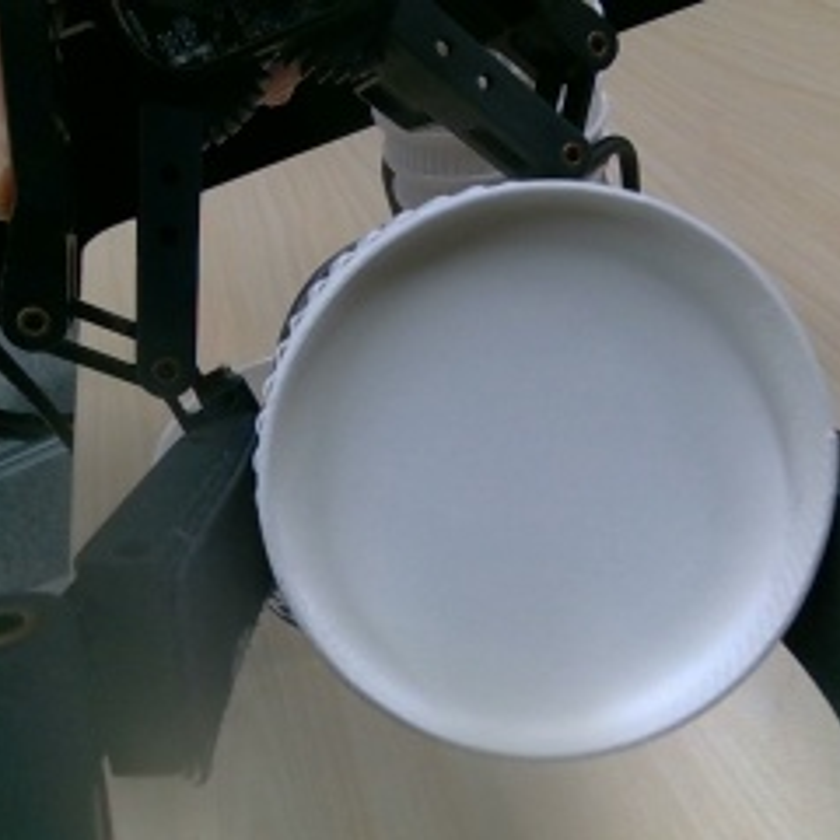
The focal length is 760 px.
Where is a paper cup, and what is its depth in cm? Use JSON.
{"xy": [547, 456], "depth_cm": 8.1}
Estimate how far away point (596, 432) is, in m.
0.082
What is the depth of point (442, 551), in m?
0.081
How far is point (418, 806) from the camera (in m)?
0.246
